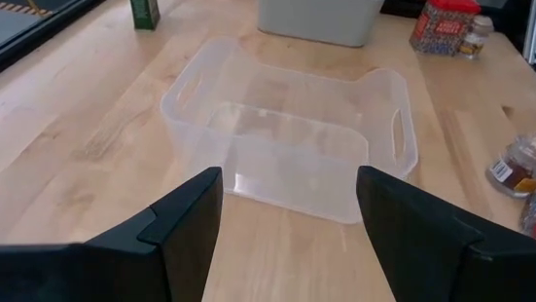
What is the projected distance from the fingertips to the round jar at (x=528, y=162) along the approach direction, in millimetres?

Around 158 mm to go.

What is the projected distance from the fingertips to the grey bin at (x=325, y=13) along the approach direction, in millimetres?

Around 396 mm to go.

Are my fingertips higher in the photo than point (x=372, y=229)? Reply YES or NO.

YES.

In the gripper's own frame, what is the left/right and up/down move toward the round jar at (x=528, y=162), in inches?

Move the gripper 9.2 in right and 2.7 in down.

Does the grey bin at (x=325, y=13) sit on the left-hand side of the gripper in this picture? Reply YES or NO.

NO

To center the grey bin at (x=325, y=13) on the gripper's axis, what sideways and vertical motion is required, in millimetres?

The in-plane displacement from the gripper axis to the grey bin at (x=325, y=13) amounts to 88 mm right and 58 mm up.

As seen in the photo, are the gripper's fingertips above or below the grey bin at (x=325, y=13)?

In the photo, the gripper's fingertips are below the grey bin at (x=325, y=13).

